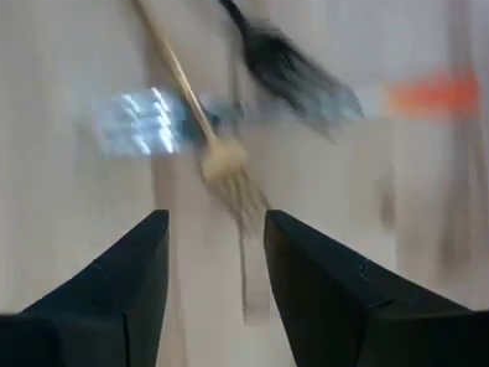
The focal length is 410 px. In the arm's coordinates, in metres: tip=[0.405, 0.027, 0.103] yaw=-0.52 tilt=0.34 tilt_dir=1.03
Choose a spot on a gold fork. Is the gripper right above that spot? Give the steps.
Gold fork: pixel (220, 165)
Going straight down, the gripper lands at: (207, 193)
Offset right in the image ≈ 0.007 m
Offset up in the image ≈ 0.014 m
Image right, in the arm's axes = (cos(yaw), sin(yaw)) = (cos(-0.52), sin(-0.52)) = (0.868, -0.497)
Image up, in the arm's axes = (-sin(yaw), cos(yaw)) = (0.497, 0.868)
Move = offset right × image right + offset up × image up = 0.007 × (0.868, -0.497) + 0.014 × (0.497, 0.868) = (0.013, 0.009) m
Target = tip + move = (0.405, 0.027) + (0.013, 0.009) = (0.418, 0.036) m
Length of the move = √(0.013² + 0.009²) = 0.016 m
Lined up (within 0.02 m)? 0.016 < 0.02, so yes
